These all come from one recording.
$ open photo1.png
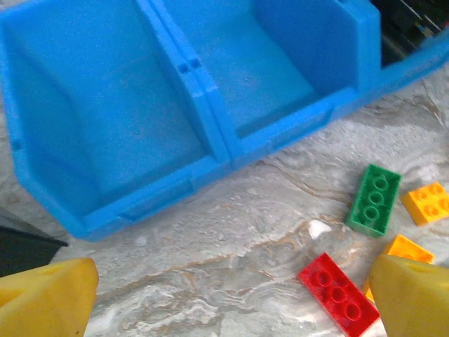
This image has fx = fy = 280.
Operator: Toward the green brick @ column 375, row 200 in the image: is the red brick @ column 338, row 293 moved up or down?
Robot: Up.
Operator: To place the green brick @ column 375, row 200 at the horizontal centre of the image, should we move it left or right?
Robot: Left.
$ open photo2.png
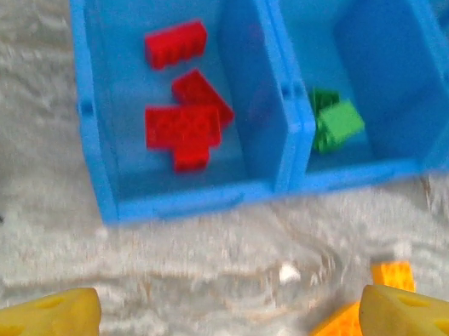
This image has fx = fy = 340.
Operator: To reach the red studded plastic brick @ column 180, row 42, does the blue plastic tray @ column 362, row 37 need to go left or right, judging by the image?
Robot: Left.
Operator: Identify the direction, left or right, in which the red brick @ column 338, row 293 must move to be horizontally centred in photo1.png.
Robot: Left.
